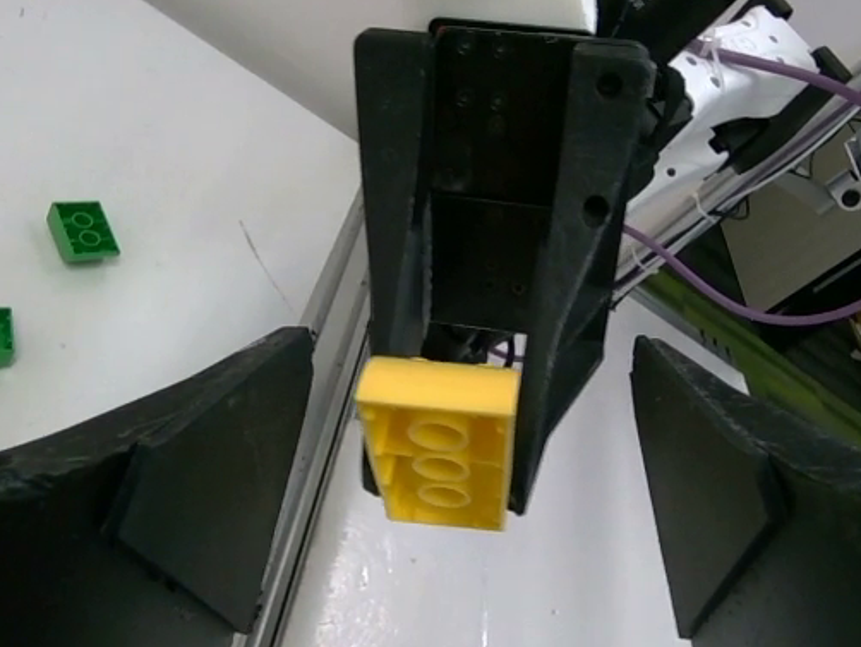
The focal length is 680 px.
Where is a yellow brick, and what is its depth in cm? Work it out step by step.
Position in the image: (438, 419)
Edges: (365, 436), (512, 450)
Size in pixels = sqrt((512 - 365)^2 + (450 - 436)^2) = 148 px
True size: about 3.1 cm
Distance from the camera = focal length * true size / size in pixels = 680 * 3.1 / 148 = 14.2 cm
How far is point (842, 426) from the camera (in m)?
3.638
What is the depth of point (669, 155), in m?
0.504
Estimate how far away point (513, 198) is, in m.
0.212
